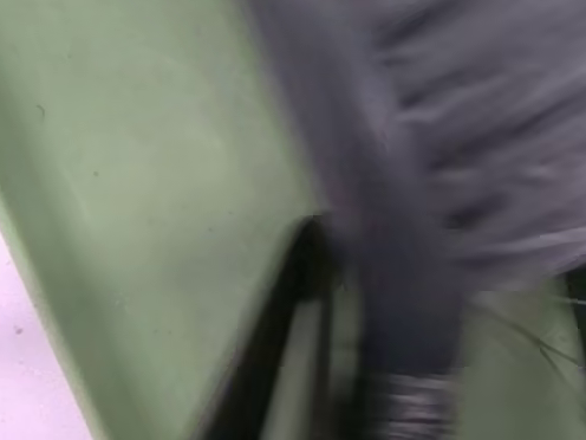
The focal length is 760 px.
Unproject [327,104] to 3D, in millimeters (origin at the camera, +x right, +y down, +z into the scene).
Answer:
(6, -18, 119)

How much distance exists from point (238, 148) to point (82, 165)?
0.087 feet

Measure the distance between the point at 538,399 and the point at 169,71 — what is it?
0.08m

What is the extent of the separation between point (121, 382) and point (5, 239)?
0.03 metres

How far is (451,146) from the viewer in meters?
0.12

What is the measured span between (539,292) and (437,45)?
1.64 inches

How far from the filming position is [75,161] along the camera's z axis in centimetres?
13.1

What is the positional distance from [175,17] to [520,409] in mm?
83

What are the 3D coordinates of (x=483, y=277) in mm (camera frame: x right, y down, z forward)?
(31, 9, 118)

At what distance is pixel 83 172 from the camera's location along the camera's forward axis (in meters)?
0.13

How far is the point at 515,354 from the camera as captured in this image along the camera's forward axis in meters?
0.12

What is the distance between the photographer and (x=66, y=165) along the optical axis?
0.431ft

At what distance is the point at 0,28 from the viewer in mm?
130

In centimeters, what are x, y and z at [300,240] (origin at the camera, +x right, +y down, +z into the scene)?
(0.2, 0.4, 12.6)

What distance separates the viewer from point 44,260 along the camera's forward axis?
5.32 inches

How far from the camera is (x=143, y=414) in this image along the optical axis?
136 mm

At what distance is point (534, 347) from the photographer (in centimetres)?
11.8
